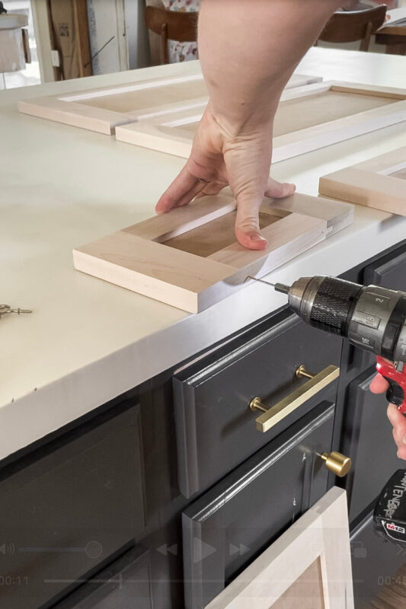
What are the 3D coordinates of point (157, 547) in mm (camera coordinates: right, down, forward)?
(-47, 251, 616)

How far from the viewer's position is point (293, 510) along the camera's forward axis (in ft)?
2.50

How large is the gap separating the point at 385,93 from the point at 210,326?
0.84 m

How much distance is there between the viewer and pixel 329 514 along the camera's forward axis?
791 millimetres

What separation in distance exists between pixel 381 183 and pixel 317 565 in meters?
0.50

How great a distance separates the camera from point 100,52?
3805mm

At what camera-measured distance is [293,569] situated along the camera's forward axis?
0.74 meters

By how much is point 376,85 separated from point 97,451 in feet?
3.45

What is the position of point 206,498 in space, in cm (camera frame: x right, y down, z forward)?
(0, 20, 63)

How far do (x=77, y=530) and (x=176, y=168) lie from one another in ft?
1.68

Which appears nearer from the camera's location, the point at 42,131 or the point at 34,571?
the point at 34,571

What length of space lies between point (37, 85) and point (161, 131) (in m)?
0.51

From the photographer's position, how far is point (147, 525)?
586 millimetres

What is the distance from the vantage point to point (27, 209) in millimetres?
703

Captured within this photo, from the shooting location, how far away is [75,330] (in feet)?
1.56

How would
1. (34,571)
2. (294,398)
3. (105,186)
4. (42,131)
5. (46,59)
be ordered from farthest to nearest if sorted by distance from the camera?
(46,59) → (42,131) → (105,186) → (294,398) → (34,571)

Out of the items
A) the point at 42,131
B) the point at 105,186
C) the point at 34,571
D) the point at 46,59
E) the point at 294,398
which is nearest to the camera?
the point at 34,571

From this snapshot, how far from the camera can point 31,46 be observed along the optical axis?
394 cm

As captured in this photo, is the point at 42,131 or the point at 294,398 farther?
the point at 42,131

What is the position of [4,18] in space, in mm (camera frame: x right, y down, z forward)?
(-587, -848, 1771)

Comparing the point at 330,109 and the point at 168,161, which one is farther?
the point at 330,109

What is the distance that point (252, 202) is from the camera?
604mm

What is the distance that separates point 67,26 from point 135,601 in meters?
3.85
